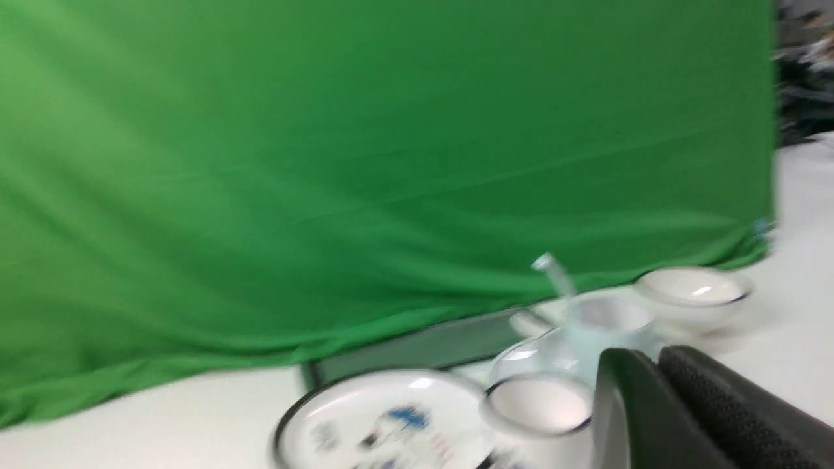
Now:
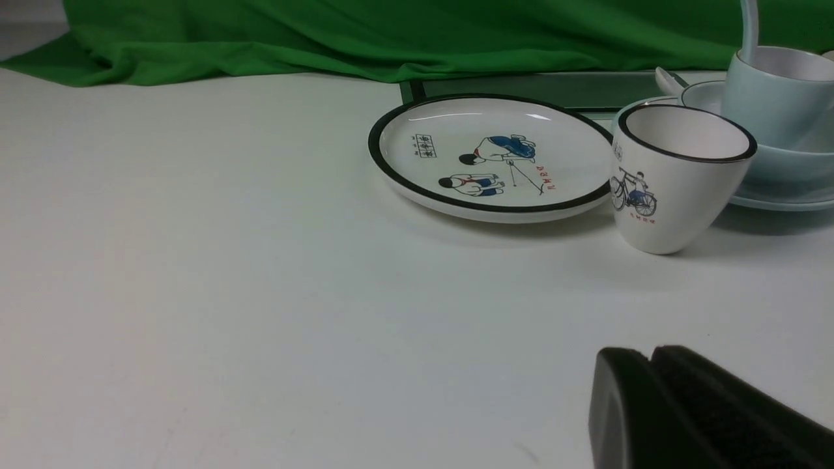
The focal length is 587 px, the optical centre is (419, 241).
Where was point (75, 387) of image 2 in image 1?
out of view
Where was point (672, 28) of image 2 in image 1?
[520, 271]
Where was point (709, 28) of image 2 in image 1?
hidden
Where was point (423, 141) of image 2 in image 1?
[322, 433]
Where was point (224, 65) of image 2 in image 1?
[123, 386]
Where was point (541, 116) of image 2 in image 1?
[426, 383]
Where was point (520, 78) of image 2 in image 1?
[403, 338]
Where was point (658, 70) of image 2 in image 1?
[515, 317]
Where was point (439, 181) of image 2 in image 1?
out of view
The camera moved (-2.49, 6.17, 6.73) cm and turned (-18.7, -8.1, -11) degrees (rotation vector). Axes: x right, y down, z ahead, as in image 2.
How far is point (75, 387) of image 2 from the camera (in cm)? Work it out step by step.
Match in image 1: out of view, so can't triangulate
Depth by eye: about 26.9 cm
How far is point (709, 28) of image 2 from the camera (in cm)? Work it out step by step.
Match in image 1: hidden, so can't triangulate
Depth by eye: about 62.5 cm
